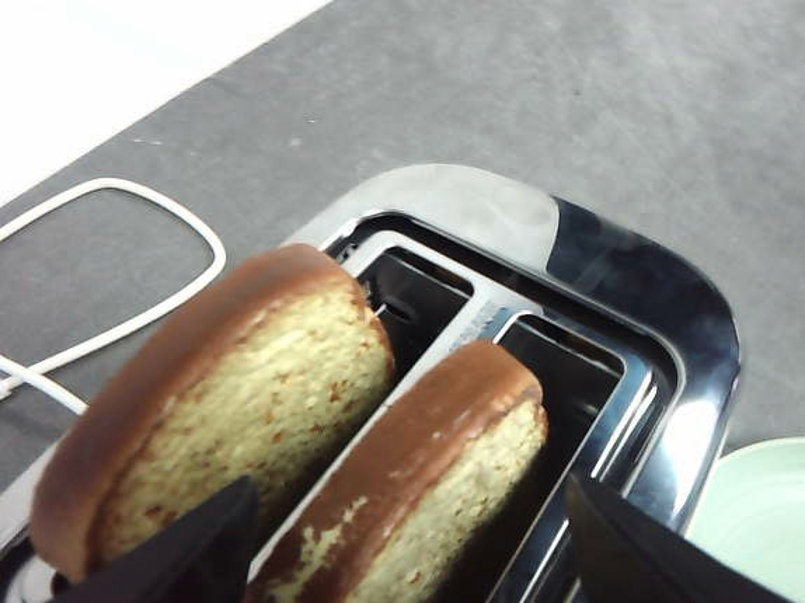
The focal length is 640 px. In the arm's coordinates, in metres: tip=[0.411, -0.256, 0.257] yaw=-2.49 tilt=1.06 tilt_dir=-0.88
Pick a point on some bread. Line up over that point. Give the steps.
Bread: at (404, 540)
Where the gripper would land: (420, 497)
Offset right in the image ≈ -0.004 m
Offset up in the image ≈ -0.006 m
Image right, in the arm's axes = (cos(yaw), sin(yaw)) = (cos(-2.49), sin(-2.49)) = (-0.795, -0.606)
Image up, in the arm's axes = (-sin(yaw), cos(yaw)) = (0.606, -0.795)
Move = offset right * image right + offset up * image up = -0.004 * (-0.795, -0.606) + (-0.006) * (0.606, -0.795) = (0.000, 0.007) m
New position = tip + move = (0.411, -0.256) + (0.000, 0.007) = (0.411, -0.249) m
Length of the move = sqrt(0.000^2 + 0.007^2) = 0.007 m
Lined up before moving (within 0.02 m)? 0.007 < 0.02, so yes
